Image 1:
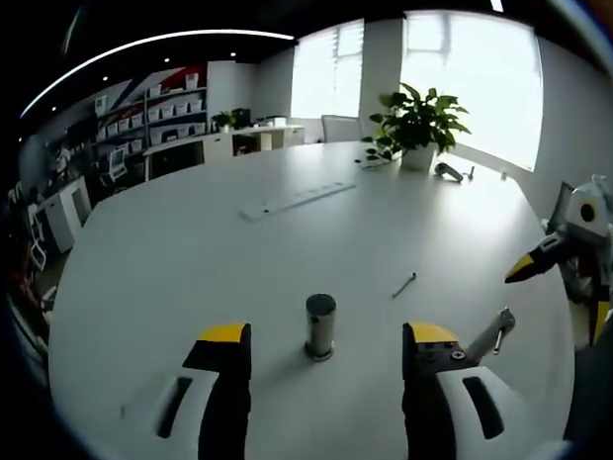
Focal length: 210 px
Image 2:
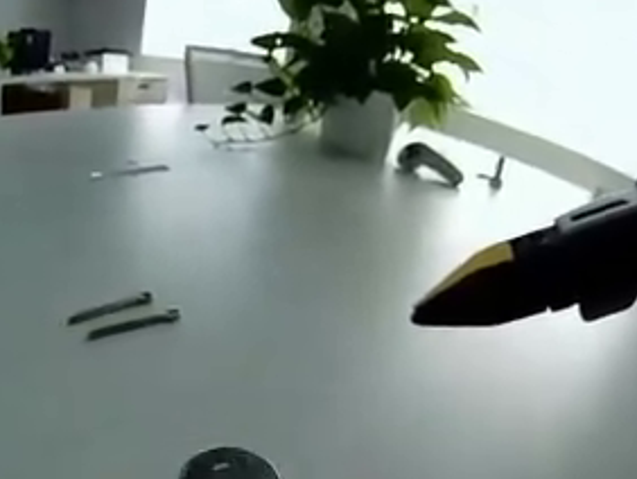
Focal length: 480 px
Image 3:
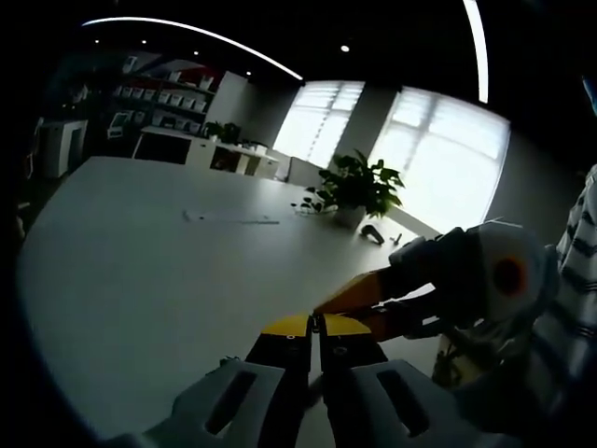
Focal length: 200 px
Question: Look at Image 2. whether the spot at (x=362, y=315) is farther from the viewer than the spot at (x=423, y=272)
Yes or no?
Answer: no

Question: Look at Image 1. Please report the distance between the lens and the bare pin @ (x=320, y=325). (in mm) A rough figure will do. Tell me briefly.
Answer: I'd estimate 126 mm.

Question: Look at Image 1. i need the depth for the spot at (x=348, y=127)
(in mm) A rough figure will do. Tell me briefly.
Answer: Around 1584 mm.

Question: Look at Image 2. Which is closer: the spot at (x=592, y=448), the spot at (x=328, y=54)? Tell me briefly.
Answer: The spot at (x=592, y=448) is in front.

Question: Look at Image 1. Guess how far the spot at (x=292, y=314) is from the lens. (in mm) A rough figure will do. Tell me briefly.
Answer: Close to 194 mm.

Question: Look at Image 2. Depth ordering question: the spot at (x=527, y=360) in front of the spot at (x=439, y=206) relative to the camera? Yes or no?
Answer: yes

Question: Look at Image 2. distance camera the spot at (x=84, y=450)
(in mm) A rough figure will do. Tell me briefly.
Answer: Around 146 mm.

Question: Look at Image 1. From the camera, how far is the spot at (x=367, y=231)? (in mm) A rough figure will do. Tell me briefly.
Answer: Roughly 325 mm from the viewpoint.

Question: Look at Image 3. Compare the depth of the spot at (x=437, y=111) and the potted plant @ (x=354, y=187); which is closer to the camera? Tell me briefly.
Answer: The potted plant @ (x=354, y=187) is closest.

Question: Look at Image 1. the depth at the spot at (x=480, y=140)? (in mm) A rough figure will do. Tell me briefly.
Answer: Around 1533 mm.

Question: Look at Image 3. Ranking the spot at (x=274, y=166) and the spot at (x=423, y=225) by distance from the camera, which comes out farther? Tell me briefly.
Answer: That would be the spot at (x=274, y=166).

